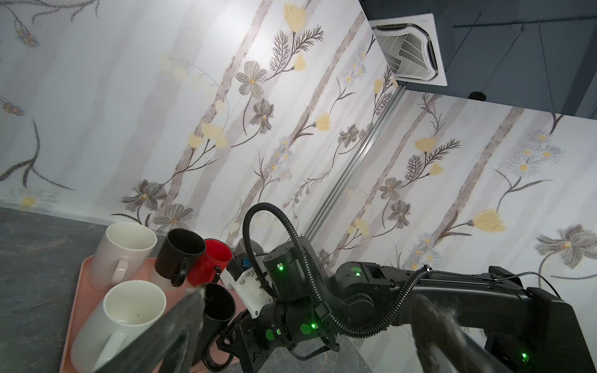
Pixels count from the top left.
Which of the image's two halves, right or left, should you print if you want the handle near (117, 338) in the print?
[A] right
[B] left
B
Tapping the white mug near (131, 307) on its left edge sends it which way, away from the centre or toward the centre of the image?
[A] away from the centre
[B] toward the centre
B
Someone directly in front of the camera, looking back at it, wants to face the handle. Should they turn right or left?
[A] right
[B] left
A
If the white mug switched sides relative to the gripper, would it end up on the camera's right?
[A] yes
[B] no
A
